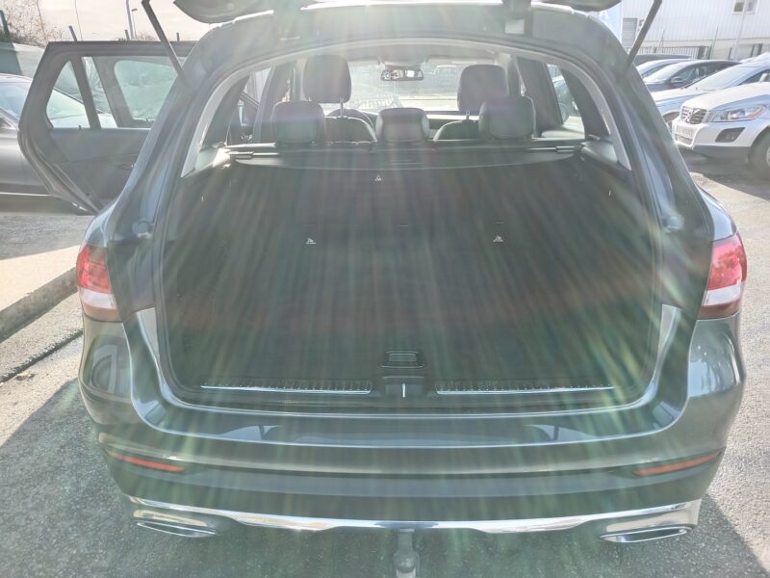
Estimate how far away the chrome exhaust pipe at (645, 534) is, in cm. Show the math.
Edges: (601, 539), (691, 529)
Real span ≈ 24.1 cm
Span in pixels = √((691 - 601)² + (539 - 529)²) = 91 px
Focal length ≈ 560 px
Distance from the camera = focal length · real span / span in pixels = 560 · 24.1 / 91 = 148.3 cm
